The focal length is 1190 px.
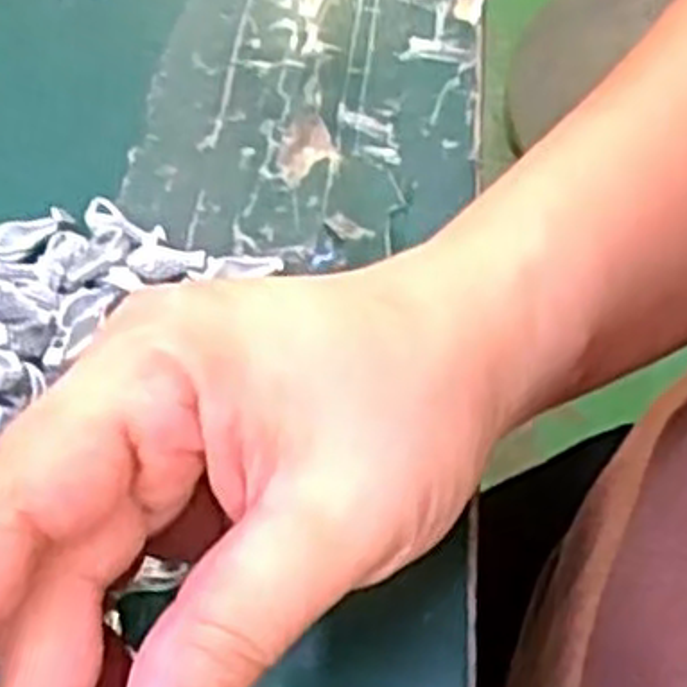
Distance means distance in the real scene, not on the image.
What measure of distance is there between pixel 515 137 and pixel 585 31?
5.39 inches

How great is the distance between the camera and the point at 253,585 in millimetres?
209

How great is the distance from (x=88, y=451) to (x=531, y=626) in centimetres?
23.1

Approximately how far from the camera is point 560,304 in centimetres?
24.4

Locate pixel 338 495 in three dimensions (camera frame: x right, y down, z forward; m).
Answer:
(-0.001, 0.026, 0.208)

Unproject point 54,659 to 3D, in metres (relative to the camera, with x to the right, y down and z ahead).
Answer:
(-0.049, 0.053, 0.209)

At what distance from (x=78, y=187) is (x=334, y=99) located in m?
0.07

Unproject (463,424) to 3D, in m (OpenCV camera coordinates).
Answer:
(0.023, 0.015, 0.223)

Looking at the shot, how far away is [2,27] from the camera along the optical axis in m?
0.36

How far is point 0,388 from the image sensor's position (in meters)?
0.29

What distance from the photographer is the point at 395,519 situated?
0.21 m

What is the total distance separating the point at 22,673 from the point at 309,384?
6.8cm

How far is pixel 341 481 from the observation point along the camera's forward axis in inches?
8.23

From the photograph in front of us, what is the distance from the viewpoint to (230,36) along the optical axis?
0.35 meters

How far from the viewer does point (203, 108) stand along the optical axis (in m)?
0.34

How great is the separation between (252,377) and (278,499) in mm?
22

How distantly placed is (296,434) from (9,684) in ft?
0.21

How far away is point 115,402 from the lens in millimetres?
205
